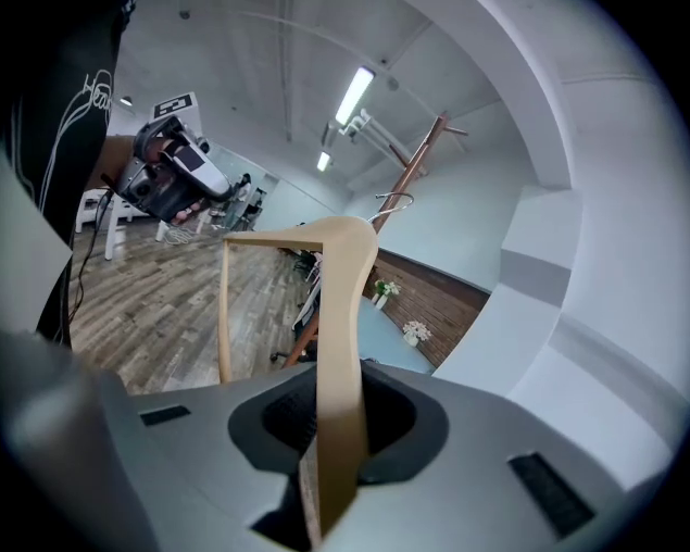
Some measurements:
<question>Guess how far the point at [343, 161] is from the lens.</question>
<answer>About 3.81 m</answer>
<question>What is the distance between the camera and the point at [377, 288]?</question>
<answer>About 1.89 m</answer>
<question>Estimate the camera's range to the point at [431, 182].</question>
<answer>About 1.94 m</answer>
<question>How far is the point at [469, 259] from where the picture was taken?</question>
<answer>About 1.09 m</answer>
